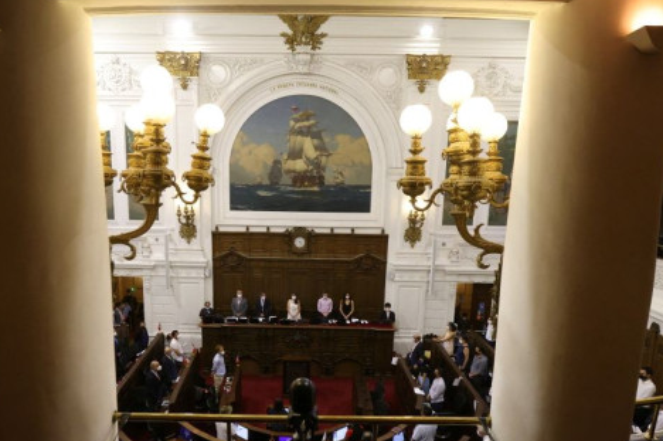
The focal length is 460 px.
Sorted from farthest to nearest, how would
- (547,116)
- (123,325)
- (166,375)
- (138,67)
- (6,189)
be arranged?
(138,67) → (123,325) → (166,375) → (547,116) → (6,189)

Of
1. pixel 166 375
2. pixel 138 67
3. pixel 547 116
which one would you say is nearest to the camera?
pixel 547 116

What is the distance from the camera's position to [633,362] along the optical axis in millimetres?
2183

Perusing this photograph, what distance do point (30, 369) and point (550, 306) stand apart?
2489 mm

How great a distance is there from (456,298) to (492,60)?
6254 millimetres

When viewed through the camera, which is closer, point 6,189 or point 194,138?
point 6,189

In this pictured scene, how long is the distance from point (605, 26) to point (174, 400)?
24.0 ft

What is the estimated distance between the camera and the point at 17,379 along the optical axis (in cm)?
198

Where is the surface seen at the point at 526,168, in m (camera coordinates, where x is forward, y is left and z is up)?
(2.52, -1.01, 0.26)

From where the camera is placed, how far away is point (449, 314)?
12238 mm

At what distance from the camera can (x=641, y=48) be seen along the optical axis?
2.10 metres

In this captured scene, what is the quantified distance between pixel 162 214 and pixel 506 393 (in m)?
10.7

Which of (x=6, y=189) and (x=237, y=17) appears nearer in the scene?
(x=6, y=189)

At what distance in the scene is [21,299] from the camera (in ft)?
6.44

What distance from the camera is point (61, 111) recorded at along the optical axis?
2158 millimetres

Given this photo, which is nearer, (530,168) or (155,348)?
(530,168)

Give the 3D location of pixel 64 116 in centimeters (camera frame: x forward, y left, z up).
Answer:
(218, 129, 49)

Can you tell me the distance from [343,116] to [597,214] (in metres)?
10.3

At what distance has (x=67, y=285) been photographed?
216cm

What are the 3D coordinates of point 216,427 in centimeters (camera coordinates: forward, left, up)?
(623, 166, -297)

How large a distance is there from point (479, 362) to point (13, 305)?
8.05 metres

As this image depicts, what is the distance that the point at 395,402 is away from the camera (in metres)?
9.68

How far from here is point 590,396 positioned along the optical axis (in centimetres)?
216
